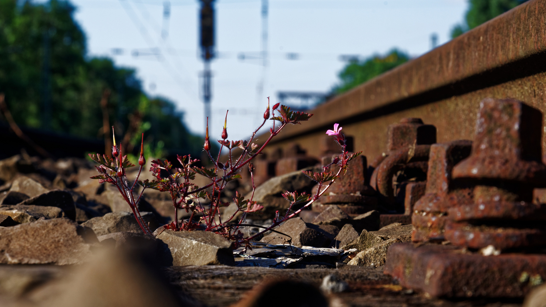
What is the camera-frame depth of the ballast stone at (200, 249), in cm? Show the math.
Edges: (164, 243), (231, 243)
True span across the view ≈ 23.0 cm
Apparent span = 231 − 164 = 67 px
Focal length ≈ 570 px
Depth = focal length × true span / apparent span = 570 × 23.0 / 67 = 195.7 cm
